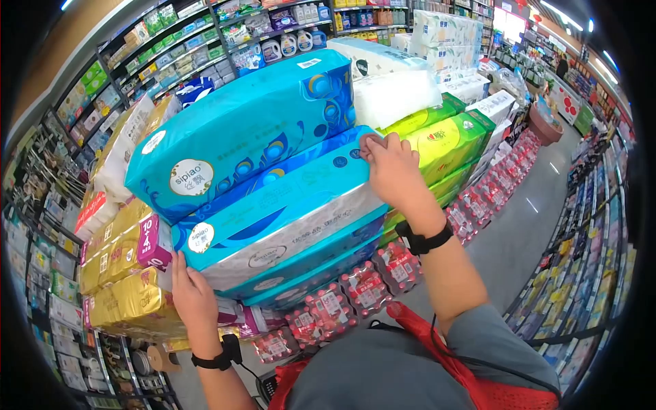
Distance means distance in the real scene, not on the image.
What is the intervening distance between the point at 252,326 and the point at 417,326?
599 mm

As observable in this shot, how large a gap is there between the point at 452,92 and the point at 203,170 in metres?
1.11

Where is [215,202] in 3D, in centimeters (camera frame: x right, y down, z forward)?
(-23.4, 1.3, 42.0)

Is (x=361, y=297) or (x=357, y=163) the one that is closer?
(x=357, y=163)

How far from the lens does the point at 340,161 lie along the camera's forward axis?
1.390 ft

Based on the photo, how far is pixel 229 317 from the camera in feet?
1.65

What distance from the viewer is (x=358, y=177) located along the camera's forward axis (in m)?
0.40

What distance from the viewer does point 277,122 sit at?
373 mm

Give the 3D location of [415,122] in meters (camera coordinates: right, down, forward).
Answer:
(0.323, -0.257, 0.648)

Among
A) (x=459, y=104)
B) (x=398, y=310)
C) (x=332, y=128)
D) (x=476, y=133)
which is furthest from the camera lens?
(x=459, y=104)

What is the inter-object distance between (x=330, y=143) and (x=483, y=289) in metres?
0.44

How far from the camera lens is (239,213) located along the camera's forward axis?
0.39 meters

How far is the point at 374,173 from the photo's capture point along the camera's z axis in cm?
35.5

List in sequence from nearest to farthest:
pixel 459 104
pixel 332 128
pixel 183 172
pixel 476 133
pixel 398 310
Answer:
pixel 183 172 < pixel 332 128 < pixel 398 310 < pixel 476 133 < pixel 459 104

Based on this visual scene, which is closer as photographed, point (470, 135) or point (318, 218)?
point (318, 218)

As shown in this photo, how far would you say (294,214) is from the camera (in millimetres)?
379

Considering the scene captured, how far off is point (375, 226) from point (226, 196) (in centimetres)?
40.3

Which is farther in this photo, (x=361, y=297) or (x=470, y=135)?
(x=361, y=297)

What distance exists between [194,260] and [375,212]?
442 millimetres

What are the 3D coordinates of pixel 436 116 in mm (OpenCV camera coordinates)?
(429, -302, 664)

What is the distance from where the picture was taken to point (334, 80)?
1.188 feet

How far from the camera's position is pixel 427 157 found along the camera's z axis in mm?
559

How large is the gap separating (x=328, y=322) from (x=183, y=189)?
0.77 m
